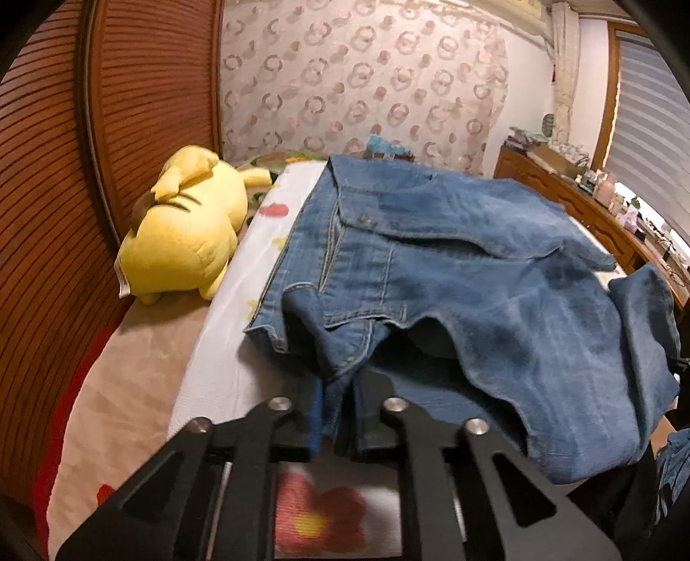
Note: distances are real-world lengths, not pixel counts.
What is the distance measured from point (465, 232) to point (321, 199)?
153mm

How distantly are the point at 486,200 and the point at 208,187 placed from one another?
1.725 ft

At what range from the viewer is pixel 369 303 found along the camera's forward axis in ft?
0.523

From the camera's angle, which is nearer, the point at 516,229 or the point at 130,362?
the point at 516,229

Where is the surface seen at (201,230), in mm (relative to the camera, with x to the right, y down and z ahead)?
(-228, -100, 398)

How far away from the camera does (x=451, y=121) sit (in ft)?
5.306

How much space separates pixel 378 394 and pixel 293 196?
26.8cm

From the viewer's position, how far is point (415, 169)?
38.6cm

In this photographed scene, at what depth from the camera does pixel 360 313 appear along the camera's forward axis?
0.150m

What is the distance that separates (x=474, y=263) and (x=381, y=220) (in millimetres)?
92

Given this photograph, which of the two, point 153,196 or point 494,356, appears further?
point 153,196

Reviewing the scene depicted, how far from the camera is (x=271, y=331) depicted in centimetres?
13.7

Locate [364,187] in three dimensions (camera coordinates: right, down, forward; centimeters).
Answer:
(3.1, -12.1, 29.9)

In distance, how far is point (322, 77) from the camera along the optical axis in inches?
56.78

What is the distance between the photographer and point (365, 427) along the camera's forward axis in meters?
0.073

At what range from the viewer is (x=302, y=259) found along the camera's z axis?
7.92 inches

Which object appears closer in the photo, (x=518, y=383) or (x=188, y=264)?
(x=518, y=383)

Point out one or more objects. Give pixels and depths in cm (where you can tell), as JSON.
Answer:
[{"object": "slatted wooden door", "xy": [48, 181]}, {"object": "wooden dresser", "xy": [574, 207]}, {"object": "window blind", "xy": [651, 130]}, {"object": "yellow plush toy", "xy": [186, 229], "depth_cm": 37.5}, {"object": "curtain", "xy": [367, 82], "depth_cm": 146.7}, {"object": "beige blanket", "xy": [130, 380], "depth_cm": 32.8}]
